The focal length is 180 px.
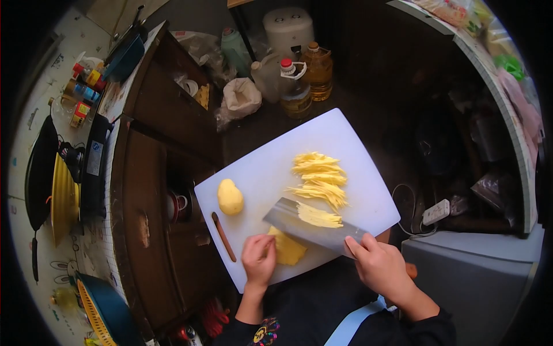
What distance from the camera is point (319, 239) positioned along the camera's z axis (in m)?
0.278

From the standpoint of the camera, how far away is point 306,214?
1.121 feet

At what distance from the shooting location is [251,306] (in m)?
0.318

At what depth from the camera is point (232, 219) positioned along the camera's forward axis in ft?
1.373

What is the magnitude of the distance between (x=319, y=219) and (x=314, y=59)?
0.655 metres

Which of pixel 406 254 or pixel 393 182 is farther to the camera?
pixel 393 182

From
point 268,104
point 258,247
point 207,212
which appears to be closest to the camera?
point 258,247

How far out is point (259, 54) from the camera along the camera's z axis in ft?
2.402

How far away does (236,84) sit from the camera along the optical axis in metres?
0.816

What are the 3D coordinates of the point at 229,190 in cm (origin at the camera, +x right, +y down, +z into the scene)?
(-11.0, 1.8, 38.7)

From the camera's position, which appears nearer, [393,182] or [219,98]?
[393,182]

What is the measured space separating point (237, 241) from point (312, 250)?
17.8 cm

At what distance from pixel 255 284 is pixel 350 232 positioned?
0.714 ft

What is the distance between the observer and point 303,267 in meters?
0.373

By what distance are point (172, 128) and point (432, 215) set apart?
1098mm

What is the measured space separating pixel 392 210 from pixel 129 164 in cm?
64.3

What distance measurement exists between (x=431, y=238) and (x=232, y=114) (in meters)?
1.092

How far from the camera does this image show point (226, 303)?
67.5 centimetres

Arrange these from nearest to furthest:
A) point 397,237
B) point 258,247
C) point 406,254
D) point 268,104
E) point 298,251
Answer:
point 258,247, point 298,251, point 406,254, point 397,237, point 268,104

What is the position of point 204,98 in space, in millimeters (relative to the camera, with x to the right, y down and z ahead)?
(-436, -492, 884)

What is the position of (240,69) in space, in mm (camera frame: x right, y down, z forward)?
(-216, -638, 839)

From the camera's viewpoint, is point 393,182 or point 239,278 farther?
point 393,182

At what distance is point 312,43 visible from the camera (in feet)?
1.821
